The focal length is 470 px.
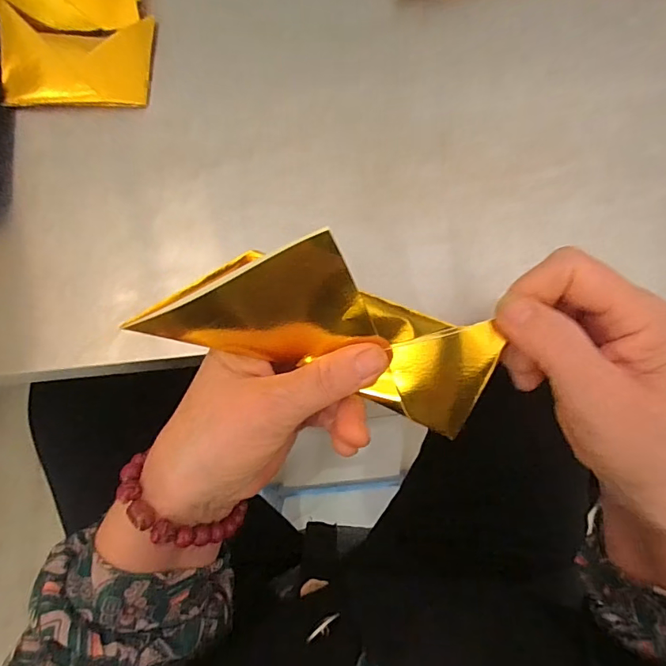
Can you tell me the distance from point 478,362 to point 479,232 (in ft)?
0.383

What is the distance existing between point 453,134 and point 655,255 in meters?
0.149

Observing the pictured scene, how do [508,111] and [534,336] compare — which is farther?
[508,111]

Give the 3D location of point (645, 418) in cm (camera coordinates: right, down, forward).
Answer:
(12.8, 3.5, 19.3)

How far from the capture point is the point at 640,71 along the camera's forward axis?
0.329 meters

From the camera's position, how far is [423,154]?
0.317 meters

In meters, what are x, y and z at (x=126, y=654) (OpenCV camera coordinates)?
(-0.100, 0.156, 0.229)

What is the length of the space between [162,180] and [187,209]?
27mm

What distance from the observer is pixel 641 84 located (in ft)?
1.067

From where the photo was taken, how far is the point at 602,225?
0.298 metres

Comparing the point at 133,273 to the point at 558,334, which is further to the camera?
the point at 133,273

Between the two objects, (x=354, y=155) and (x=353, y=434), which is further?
(x=354, y=155)

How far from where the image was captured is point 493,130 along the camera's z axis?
32.0 cm

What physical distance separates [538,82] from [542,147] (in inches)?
2.06

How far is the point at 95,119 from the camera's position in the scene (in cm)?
31.9

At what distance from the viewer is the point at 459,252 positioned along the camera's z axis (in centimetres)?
29.9

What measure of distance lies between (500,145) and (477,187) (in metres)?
0.036

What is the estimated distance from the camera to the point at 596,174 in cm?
30.8

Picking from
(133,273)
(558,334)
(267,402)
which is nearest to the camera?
(558,334)

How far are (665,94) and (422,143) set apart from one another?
0.560 feet

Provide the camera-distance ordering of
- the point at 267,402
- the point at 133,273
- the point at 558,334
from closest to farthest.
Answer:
the point at 558,334 < the point at 267,402 < the point at 133,273

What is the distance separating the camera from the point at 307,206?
1.032ft

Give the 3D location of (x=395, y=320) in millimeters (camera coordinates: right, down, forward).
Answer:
(29, -6, 218)
